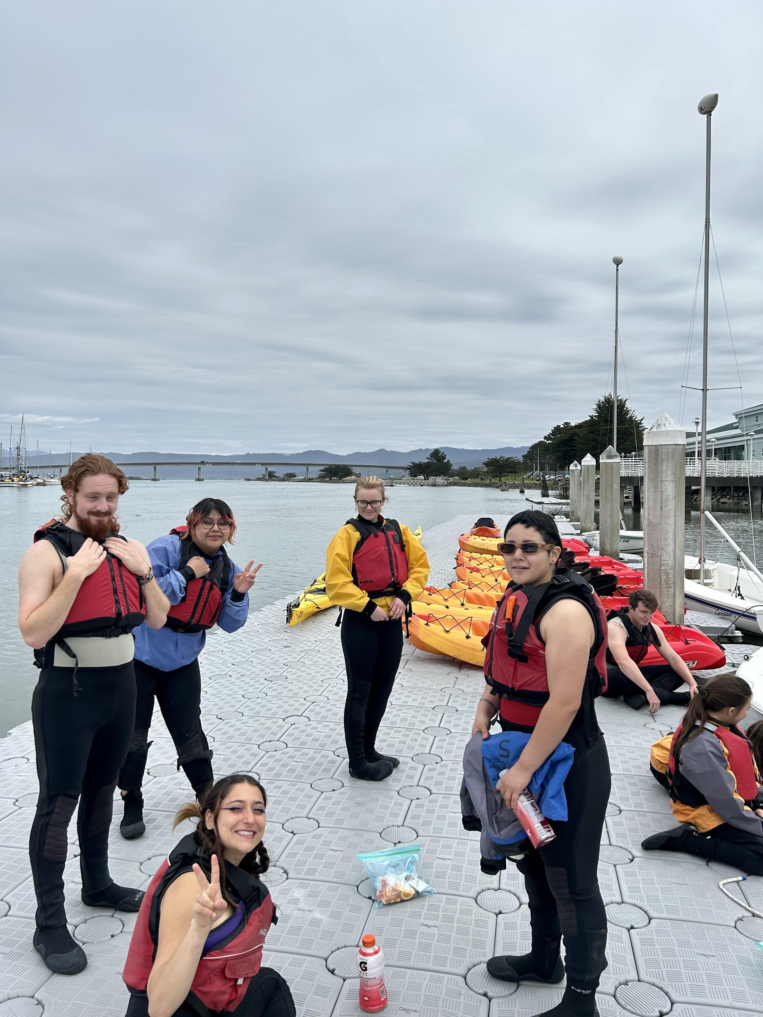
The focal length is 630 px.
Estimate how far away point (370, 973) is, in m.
2.156
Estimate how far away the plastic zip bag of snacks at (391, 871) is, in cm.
283.6
